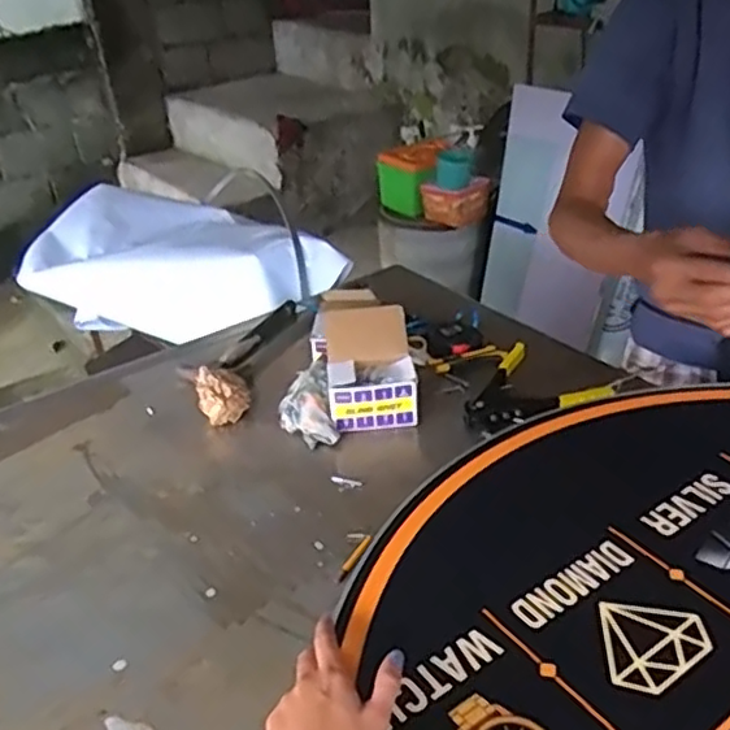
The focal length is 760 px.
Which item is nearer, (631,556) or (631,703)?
(631,703)

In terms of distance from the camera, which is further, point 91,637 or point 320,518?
point 320,518

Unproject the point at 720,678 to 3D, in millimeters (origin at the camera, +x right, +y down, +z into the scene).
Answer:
(276, 244, 589)

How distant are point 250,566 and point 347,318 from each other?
0.447m

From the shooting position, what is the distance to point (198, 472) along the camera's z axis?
1119 mm

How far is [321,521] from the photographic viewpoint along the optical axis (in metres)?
1.004

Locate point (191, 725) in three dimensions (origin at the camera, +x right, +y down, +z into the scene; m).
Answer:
(-0.173, 0.360, 0.757)

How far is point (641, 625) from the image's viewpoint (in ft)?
2.095

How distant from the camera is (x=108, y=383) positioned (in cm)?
132.4

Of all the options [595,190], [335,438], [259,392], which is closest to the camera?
[595,190]

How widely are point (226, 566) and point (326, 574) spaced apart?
12.5cm

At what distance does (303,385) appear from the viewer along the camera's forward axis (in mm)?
1218

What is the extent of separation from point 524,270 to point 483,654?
2.029m

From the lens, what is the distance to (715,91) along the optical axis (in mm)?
955

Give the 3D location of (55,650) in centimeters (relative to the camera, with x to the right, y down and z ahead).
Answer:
(-34.8, 32.0, 84.9)

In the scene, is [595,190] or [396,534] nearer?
[396,534]

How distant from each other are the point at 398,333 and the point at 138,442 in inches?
17.47

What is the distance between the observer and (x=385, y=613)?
26.47 inches

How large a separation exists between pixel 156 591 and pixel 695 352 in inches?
32.99

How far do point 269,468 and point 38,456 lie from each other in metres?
0.369

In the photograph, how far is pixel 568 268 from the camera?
2378 millimetres

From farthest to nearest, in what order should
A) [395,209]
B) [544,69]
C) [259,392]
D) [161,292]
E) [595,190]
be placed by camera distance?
[395,209] → [544,69] → [161,292] → [259,392] → [595,190]

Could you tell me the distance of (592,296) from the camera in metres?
2.306
